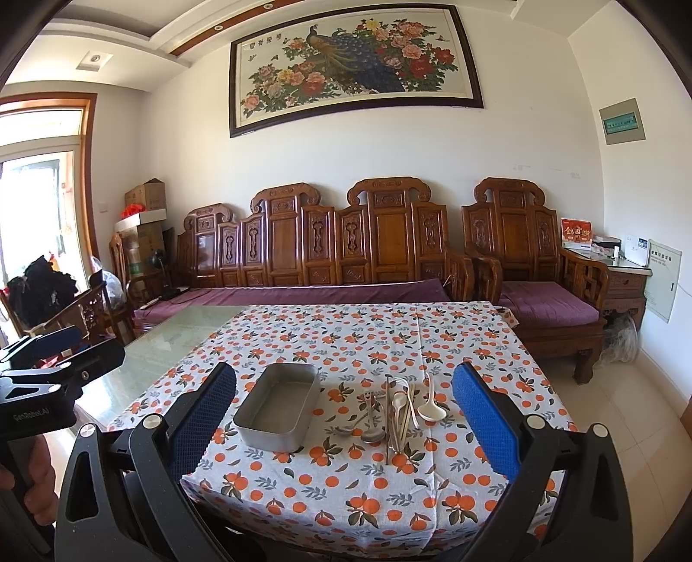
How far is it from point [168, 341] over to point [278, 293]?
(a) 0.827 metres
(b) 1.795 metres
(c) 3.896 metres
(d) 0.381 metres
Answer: (a)
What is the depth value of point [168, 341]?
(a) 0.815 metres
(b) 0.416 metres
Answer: (a)
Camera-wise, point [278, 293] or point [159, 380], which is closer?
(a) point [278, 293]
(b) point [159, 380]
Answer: (b)
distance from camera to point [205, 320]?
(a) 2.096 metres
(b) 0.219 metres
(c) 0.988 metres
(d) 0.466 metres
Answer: (c)
